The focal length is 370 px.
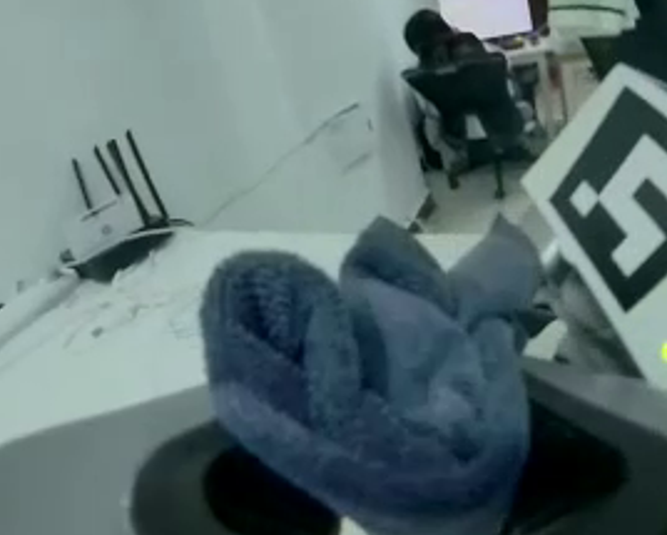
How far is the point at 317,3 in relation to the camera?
3.575 ft

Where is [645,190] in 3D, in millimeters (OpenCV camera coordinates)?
(84, -17, 80)

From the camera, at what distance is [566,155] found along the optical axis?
0.11 metres

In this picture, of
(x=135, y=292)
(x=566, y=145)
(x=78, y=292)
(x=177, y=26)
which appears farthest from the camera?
(x=177, y=26)

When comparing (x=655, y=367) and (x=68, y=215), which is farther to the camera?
(x=68, y=215)

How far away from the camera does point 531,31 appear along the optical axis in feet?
5.67

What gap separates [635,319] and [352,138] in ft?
4.32

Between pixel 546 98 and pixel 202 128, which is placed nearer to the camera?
pixel 202 128

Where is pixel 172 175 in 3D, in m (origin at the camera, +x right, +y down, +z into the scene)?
(-0.444, -0.235, 0.984)

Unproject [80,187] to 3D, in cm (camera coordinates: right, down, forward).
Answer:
(-58.9, -15.6, 79.5)

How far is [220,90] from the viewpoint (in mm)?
1065

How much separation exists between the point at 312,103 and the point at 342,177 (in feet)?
0.91

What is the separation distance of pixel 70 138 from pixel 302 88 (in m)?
0.66

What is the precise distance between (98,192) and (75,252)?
26.5 cm

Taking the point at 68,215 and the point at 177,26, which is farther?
the point at 177,26

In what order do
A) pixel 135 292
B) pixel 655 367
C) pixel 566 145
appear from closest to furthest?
pixel 655 367 < pixel 566 145 < pixel 135 292

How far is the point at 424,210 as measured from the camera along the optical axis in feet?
5.96

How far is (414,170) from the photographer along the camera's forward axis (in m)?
1.79

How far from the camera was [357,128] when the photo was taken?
1330mm

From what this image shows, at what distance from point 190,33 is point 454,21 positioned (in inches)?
70.44

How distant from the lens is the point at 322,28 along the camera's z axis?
1.13 meters

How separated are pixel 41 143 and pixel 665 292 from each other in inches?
39.46

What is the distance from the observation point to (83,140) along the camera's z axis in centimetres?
78.2
